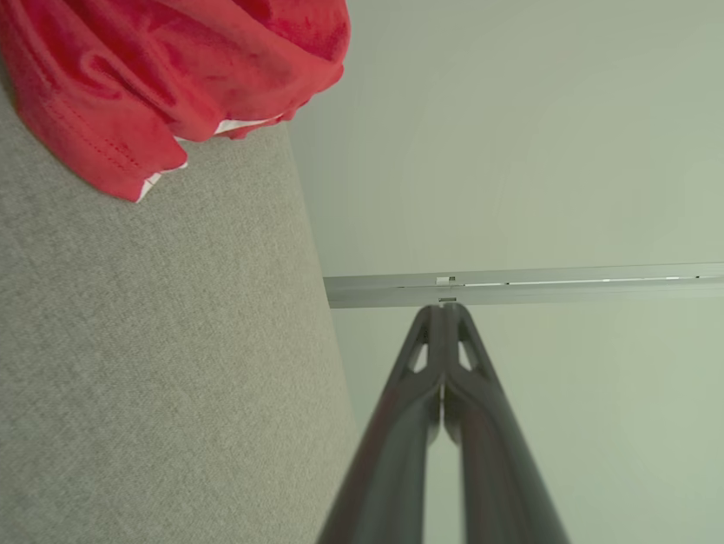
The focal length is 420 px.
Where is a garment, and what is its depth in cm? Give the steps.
Pixel: (160, 72)
Opposite edges: (16, 98), (311, 98)
Apparent size = 311 - 16 = 295 px
Physical size ≈ 11.3 cm
Depth = focal length × physical size / apparent size = 420 × 11.3 / 295 = 16.1 cm
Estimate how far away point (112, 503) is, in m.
0.170
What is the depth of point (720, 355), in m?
0.816
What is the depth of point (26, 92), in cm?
13.3
